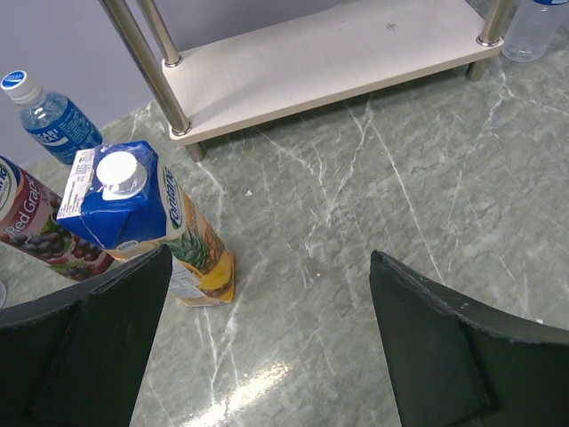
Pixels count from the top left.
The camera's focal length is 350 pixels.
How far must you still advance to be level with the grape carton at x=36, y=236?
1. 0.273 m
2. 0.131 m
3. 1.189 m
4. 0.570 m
2
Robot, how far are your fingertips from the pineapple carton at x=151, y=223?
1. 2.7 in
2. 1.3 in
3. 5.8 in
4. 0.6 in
3
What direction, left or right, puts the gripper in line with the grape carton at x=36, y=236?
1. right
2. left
2
